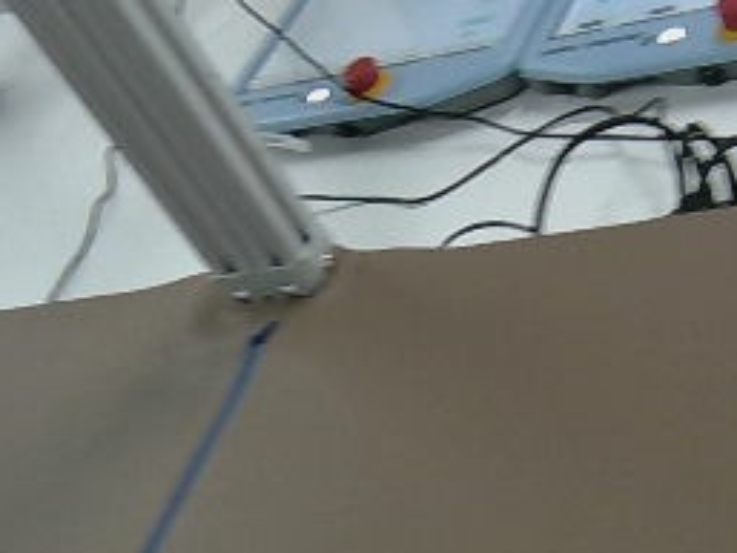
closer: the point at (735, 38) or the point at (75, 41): The point at (75, 41)
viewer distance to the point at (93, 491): 689 mm
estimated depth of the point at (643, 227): 625 mm
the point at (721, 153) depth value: 707 mm
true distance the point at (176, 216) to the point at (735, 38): 374 mm
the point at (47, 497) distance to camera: 705 mm
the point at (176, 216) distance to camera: 702 mm
